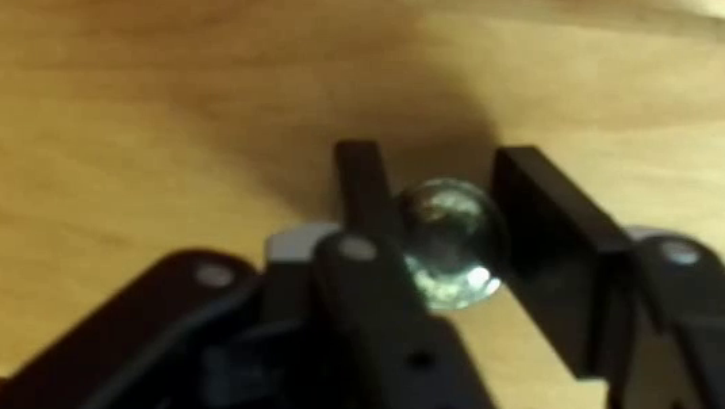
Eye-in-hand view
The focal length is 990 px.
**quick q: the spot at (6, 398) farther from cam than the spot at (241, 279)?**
no

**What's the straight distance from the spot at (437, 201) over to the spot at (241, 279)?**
0.046 m

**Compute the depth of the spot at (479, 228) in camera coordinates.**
I'd say 0.157 m.

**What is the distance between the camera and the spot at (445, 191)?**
Close to 0.157 m.

